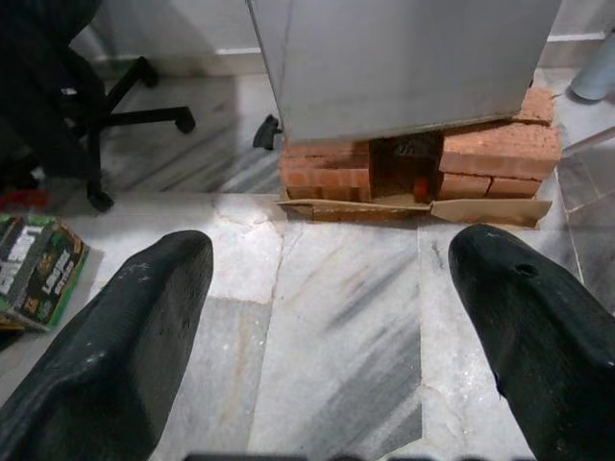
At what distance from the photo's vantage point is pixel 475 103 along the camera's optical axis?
2.251 feet

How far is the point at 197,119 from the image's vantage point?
1.17 metres

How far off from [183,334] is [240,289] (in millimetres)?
798

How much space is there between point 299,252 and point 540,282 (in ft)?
2.67

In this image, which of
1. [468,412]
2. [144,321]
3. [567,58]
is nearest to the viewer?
[144,321]

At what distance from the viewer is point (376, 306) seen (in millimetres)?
791

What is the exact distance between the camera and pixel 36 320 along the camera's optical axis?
84.8 centimetres

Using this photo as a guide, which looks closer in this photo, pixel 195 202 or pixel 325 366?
pixel 325 366

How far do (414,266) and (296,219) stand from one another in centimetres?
29.2

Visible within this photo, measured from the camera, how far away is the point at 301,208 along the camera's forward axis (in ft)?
2.96

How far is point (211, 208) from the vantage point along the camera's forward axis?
0.99 meters

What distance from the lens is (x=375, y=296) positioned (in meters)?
0.80

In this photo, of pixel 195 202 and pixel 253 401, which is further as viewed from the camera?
pixel 195 202

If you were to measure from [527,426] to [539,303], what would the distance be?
0.080 feet

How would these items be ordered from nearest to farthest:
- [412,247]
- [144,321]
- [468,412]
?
[144,321]
[468,412]
[412,247]

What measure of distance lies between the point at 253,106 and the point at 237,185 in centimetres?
29.4

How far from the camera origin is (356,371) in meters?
0.74

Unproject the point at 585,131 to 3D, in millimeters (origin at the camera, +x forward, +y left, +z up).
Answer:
(906, -654, 243)

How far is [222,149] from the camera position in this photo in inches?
42.83

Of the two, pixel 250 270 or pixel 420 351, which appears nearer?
pixel 420 351

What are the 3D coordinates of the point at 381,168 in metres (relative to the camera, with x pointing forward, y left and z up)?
(0.940, -0.175, 0.157)

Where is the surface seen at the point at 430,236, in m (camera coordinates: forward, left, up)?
(0.843, -0.263, -0.007)

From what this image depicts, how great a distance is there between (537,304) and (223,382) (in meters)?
0.79
